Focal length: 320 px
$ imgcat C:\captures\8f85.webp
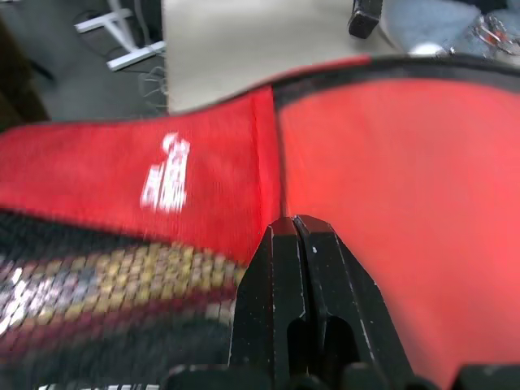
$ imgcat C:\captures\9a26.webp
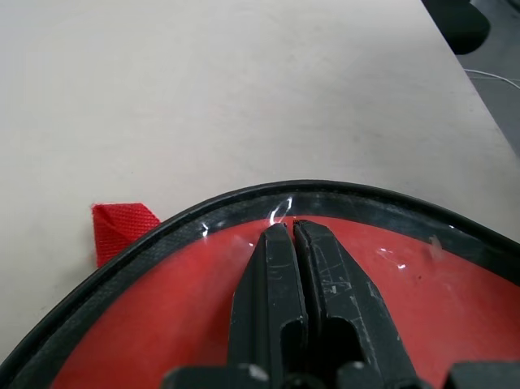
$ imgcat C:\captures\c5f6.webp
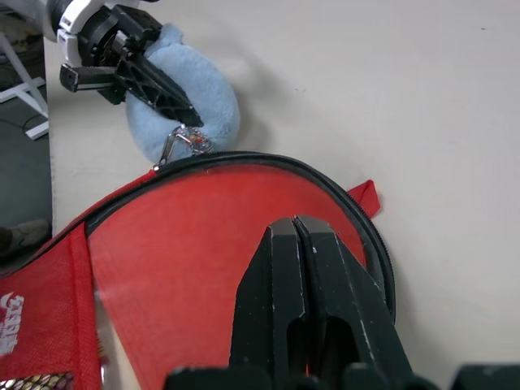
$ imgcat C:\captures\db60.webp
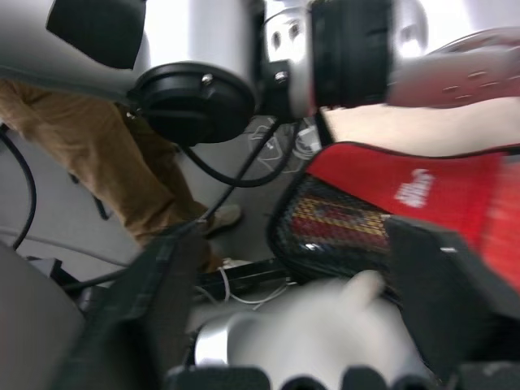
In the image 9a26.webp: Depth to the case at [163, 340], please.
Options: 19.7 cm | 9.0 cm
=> 9.0 cm
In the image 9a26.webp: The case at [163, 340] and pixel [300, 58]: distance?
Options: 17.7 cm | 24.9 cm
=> 17.7 cm
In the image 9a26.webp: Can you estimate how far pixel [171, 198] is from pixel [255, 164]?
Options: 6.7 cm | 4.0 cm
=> 4.0 cm
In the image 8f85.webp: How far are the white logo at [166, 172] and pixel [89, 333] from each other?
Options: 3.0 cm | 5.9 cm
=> 5.9 cm
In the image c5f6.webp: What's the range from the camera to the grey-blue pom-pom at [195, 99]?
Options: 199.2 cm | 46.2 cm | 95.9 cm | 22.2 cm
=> 22.2 cm
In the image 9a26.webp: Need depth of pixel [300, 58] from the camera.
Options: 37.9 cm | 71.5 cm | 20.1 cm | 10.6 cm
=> 20.1 cm
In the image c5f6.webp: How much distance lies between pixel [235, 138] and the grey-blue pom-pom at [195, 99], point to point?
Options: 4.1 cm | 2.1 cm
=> 4.1 cm
